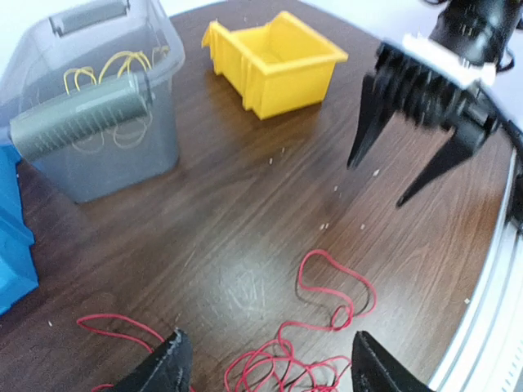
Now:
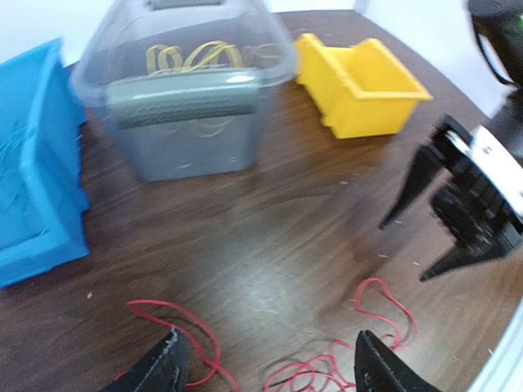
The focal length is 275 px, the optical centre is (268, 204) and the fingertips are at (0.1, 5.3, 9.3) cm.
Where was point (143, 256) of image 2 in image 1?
[89, 275]
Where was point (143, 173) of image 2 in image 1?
[76, 196]
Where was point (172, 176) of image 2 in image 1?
[103, 193]
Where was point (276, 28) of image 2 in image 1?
[167, 25]
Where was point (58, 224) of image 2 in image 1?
[4, 263]
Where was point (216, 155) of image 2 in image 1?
[141, 162]
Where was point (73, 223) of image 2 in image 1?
[20, 259]
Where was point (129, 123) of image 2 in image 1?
[38, 152]
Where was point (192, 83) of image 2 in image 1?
[82, 100]
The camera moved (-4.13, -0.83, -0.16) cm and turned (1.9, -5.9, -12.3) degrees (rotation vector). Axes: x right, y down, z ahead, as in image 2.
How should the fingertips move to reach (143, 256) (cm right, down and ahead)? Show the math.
Same point in image 1: (89, 275)
Lens distortion: too large to triangulate
Depth ≈ 22.9 cm
Right of the camera ≈ -11.3 cm
Down from the camera ≈ 4.7 cm
Offset = (right, down, depth) − fingertips = (-11.3, 4.7, 22.9) − (0.1, 5.3, 9.3) = (-11.4, -0.6, 13.6) cm
Between the fingers? no
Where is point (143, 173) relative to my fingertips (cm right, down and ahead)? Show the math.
Same point in image 1: (76, 196)
Lens distortion: too large to triangulate
Depth ≈ 24.9 cm
Right of the camera ≈ -12.2 cm
Down from the camera ≈ -3.0 cm
Offset = (right, down, depth) − fingertips = (-12.2, -3.0, 24.9) − (0.1, 5.3, 9.3) = (-12.3, -8.3, 15.6) cm
Between the fingers? no
